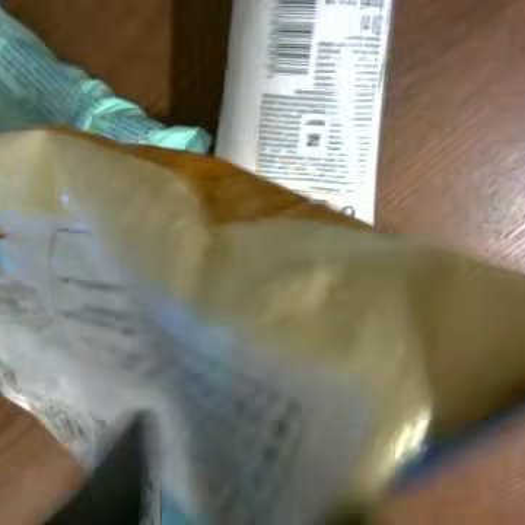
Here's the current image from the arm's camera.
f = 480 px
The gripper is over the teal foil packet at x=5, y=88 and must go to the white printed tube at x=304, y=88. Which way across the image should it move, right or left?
right
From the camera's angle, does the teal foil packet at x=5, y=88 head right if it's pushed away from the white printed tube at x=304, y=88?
no
